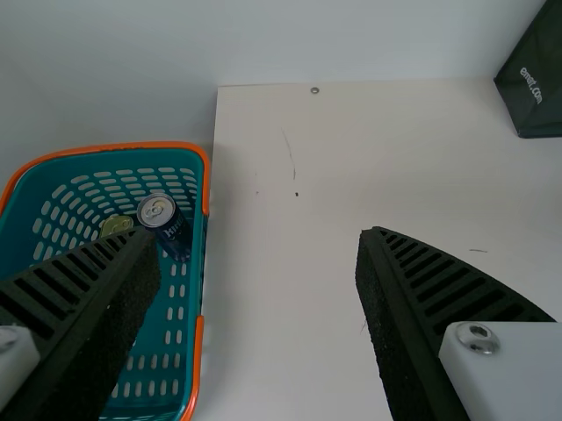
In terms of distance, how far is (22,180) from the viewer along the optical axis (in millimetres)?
457

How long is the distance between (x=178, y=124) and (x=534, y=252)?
0.63m

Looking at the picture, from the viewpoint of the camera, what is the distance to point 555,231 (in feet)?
1.52

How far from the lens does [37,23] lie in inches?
19.07

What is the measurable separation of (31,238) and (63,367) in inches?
19.54

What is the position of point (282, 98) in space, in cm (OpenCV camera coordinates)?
(0.2, -18.2, 58.4)

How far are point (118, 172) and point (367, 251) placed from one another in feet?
1.69

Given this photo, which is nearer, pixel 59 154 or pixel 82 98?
pixel 59 154

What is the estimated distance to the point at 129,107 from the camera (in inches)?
24.87

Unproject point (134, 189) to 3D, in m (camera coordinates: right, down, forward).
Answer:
(-0.244, -0.027, 0.571)

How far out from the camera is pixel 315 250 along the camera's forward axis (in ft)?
1.52

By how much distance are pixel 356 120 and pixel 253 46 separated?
20.0 cm

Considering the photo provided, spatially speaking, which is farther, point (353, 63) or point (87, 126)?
point (87, 126)

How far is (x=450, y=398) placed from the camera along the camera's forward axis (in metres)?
0.06

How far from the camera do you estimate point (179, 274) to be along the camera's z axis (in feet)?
1.95

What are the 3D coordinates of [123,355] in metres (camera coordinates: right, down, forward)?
(-0.043, 0.041, 0.093)

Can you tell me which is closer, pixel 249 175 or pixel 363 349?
pixel 363 349

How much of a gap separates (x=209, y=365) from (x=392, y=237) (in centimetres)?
36.3

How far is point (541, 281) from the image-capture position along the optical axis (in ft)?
1.43

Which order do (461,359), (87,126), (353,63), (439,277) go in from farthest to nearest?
(87,126)
(353,63)
(439,277)
(461,359)

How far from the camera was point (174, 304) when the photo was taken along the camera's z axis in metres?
0.57

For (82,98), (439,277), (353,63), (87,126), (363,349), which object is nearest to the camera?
(439,277)

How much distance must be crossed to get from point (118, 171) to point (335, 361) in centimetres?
41.6
